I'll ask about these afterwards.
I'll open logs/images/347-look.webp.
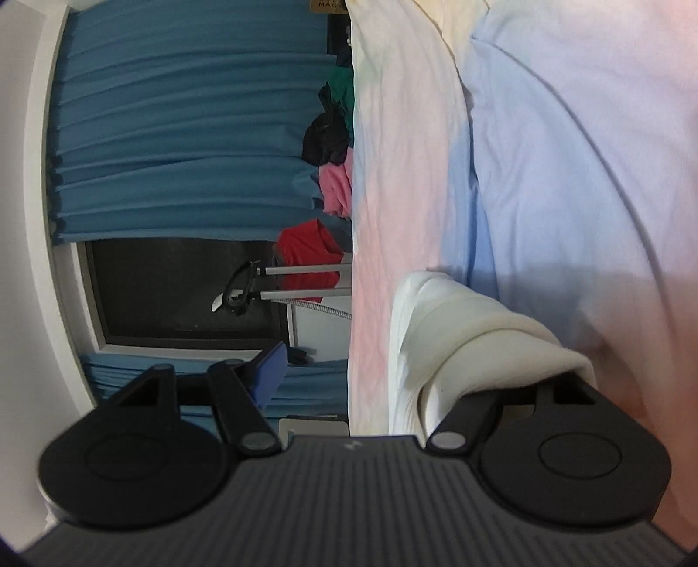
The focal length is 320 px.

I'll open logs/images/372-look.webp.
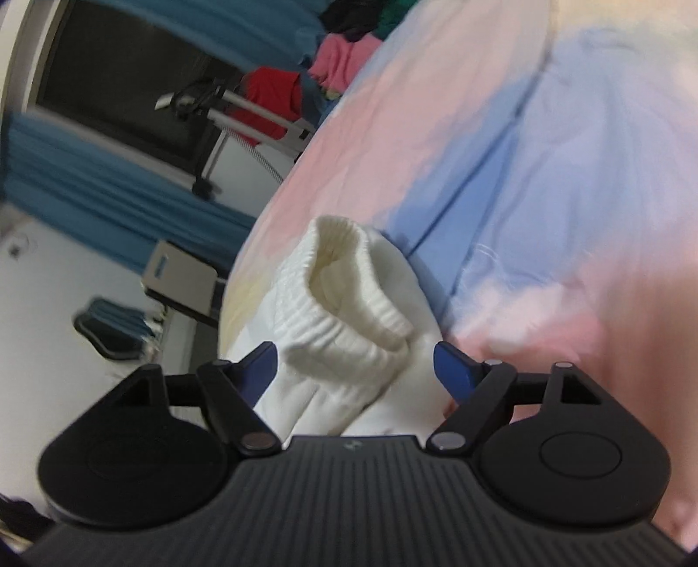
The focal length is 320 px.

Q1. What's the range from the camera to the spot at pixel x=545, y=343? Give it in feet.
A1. 0.5

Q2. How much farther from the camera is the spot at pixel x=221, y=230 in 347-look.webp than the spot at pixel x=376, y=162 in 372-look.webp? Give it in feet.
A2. 3.9

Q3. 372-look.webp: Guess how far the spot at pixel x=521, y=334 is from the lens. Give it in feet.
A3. 0.6

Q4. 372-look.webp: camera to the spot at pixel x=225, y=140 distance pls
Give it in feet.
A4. 5.3

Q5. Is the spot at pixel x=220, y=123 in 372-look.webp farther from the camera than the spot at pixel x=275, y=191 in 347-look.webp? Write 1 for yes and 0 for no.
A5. 0

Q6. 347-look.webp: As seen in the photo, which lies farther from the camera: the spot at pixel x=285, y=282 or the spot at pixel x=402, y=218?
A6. spot at pixel x=285, y=282

